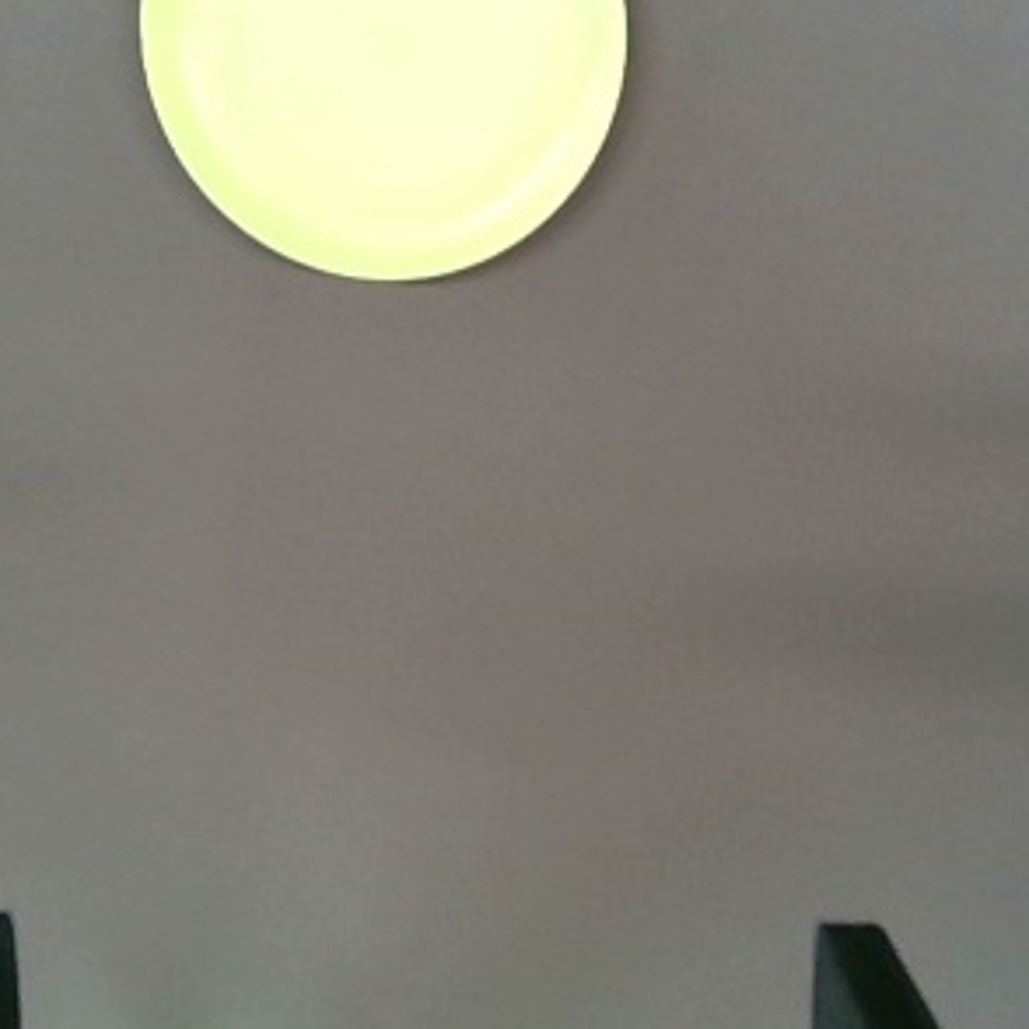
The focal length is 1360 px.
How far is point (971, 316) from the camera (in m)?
0.556
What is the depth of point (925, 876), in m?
0.641
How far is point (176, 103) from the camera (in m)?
0.528
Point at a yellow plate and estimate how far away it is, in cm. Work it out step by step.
Position in the image: (383, 12)
Endpoints: (141, 26), (624, 26)
Size in the image = 624 - 141 = 483 px
Physical size ≈ 18.4 cm
Distance = focal length * physical size / size in the image = 1360 * 18.4 / 483 = 51.8 cm
